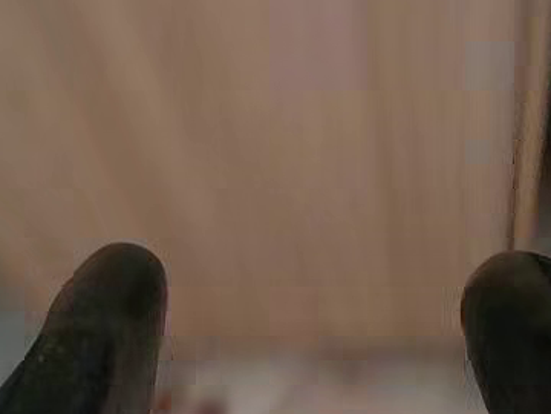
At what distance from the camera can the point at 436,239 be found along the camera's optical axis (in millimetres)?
628

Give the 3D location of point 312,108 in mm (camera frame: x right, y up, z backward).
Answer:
(30, 81, -523)

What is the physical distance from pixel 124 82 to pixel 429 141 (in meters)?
0.261

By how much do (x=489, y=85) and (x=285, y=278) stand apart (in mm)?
331

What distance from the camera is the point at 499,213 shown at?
0.589 meters

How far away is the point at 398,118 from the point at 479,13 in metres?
0.107

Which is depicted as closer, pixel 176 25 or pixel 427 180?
pixel 176 25

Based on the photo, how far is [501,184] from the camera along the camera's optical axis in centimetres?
55.9

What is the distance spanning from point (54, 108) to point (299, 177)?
22.8 centimetres

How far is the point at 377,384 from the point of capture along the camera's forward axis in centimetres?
78.6

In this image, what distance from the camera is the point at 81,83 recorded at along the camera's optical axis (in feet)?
1.758

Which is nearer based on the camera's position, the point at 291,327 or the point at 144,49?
the point at 144,49

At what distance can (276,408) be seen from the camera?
79.1 cm

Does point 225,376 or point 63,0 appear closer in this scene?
point 63,0

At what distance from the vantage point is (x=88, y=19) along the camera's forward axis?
19.20 inches

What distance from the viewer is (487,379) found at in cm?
9.6

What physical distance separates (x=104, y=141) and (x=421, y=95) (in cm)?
28.8

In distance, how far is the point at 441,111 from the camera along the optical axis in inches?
20.02

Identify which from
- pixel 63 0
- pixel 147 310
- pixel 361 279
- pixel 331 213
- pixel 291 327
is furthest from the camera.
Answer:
pixel 291 327

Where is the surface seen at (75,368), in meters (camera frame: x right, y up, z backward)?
(-0.021, -0.017, -0.065)

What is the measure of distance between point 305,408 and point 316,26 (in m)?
0.503

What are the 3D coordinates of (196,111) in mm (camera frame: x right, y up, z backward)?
(-68, 82, -542)

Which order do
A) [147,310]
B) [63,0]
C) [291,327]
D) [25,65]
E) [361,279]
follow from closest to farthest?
[147,310], [63,0], [25,65], [361,279], [291,327]
